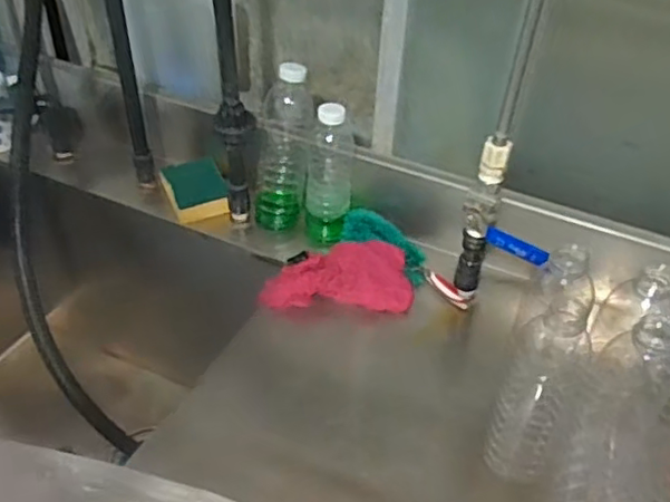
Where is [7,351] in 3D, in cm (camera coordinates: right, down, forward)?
(-53.7, 16.6, 112.6)

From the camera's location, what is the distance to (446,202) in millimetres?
832

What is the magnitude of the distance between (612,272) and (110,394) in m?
0.827

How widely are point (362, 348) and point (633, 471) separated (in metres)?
0.336

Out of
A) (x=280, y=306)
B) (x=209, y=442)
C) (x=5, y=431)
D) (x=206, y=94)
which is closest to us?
(x=209, y=442)

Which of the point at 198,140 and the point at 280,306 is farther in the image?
the point at 198,140

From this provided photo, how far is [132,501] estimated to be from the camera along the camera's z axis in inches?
16.63

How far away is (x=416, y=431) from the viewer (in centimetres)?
66.2

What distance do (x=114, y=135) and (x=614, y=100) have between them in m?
0.728

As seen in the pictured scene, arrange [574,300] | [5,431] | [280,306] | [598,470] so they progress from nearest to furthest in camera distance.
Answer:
[598,470]
[574,300]
[280,306]
[5,431]

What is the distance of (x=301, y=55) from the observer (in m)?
0.995

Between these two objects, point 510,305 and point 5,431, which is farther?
point 5,431

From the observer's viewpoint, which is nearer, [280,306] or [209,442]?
[209,442]

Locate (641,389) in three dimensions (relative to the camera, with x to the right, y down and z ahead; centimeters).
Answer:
(24.0, 10.9, 52.6)

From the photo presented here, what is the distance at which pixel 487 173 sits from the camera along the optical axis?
695 millimetres

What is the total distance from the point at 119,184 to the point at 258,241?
0.275 meters

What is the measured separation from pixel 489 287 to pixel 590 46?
35.3cm

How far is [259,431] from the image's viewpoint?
2.135ft

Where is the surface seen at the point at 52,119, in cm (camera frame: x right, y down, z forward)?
(-40.4, -18.6, 100.3)

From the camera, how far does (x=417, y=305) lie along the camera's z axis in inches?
31.46

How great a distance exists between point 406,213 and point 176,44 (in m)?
0.377

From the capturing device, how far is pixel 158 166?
3.233 feet

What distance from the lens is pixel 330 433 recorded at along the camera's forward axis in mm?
657
